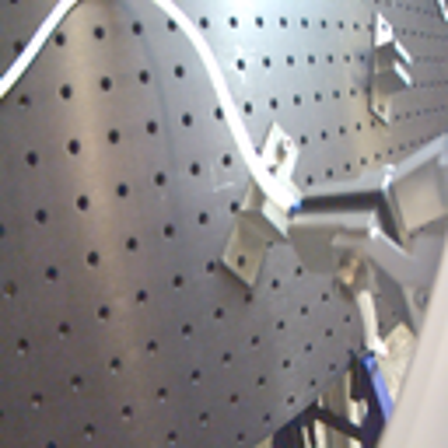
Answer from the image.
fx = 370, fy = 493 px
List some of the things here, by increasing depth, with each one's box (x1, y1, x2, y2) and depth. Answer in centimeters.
1. metal bracket: [220, 122, 298, 287], 24.2 cm
2. metal bracket: [371, 14, 413, 126], 31.6 cm

